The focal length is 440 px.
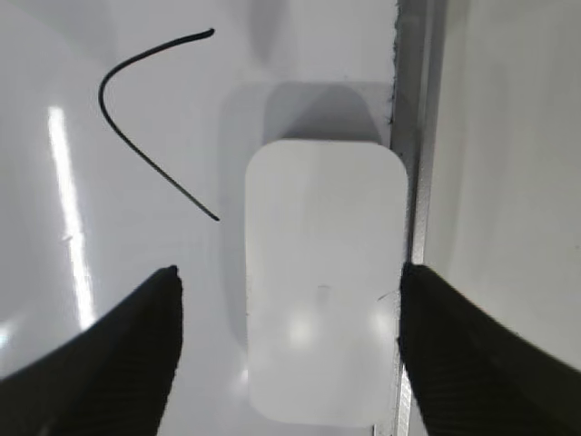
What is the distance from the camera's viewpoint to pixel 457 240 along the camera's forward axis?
0.207 metres

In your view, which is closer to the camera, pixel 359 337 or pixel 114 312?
pixel 114 312

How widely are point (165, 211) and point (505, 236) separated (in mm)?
156

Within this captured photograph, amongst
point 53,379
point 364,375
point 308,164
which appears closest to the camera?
point 53,379

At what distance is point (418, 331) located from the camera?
0.105m

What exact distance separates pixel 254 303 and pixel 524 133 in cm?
13.4

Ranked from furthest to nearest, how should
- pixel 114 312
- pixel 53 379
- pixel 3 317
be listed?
pixel 3 317
pixel 114 312
pixel 53 379

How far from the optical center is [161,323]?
102 mm

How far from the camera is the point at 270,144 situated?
166mm

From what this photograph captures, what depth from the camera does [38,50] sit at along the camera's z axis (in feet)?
0.612

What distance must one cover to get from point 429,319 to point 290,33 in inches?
4.93

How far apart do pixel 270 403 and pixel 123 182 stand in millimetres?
120

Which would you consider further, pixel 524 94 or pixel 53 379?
pixel 524 94

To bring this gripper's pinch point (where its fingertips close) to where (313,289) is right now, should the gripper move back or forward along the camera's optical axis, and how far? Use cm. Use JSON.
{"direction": "forward", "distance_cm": 6.0}

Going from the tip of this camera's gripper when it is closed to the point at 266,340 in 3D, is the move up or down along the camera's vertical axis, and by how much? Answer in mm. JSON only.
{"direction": "down", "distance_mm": 34}

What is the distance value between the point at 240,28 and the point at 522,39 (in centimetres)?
11.2

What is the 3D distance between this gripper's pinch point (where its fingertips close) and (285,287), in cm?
6.2

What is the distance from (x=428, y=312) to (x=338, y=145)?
80 mm

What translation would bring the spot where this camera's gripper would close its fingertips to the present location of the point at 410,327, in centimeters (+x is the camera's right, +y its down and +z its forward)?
(3.0, 0.6, -1.1)

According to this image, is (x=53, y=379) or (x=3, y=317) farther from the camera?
(x=3, y=317)

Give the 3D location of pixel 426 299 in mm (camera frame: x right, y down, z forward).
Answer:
(30, 22, 100)

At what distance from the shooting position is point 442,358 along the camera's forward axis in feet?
0.304

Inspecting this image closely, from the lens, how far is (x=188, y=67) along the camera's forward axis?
0.184 meters

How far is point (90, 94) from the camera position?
0.191 m

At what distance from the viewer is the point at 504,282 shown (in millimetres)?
213

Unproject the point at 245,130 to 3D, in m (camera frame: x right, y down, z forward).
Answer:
(-0.020, -0.031, 0.191)

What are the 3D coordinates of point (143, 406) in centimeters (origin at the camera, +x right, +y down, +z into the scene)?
(-3.1, 4.2, 9.3)
